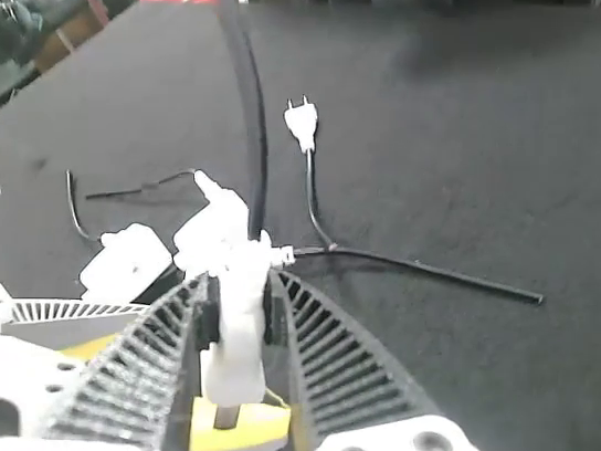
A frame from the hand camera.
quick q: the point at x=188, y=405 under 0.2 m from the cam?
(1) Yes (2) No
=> (1) Yes
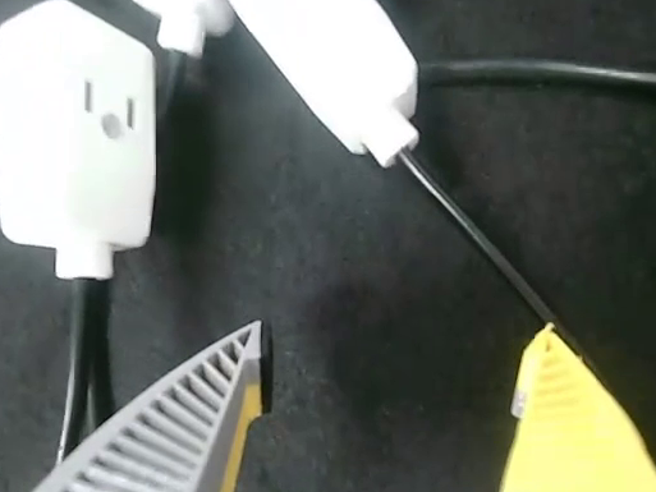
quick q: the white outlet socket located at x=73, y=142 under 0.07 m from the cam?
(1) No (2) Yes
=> (1) No
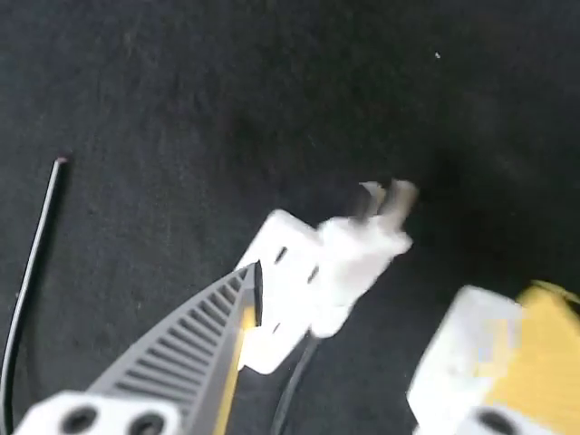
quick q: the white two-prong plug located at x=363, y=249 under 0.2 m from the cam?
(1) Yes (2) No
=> (1) Yes
